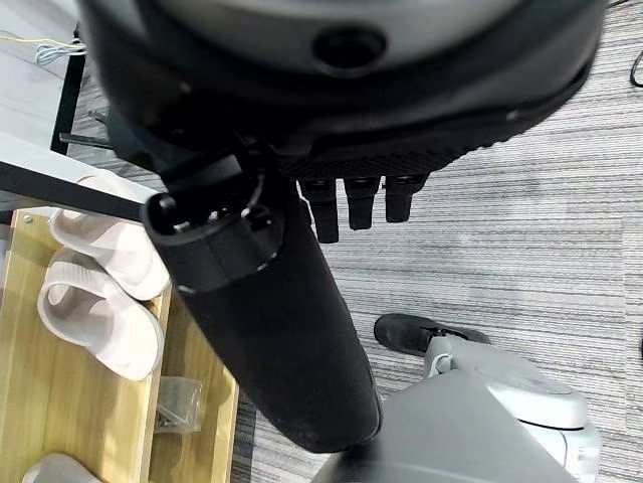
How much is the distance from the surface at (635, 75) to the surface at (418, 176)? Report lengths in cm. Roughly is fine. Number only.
67
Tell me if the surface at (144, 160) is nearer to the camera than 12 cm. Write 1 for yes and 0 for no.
1
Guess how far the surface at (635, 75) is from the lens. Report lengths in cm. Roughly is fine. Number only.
49
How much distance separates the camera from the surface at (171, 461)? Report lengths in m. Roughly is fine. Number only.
0.58
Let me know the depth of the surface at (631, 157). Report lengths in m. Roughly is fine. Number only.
0.48
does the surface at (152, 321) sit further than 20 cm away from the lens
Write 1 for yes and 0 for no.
1
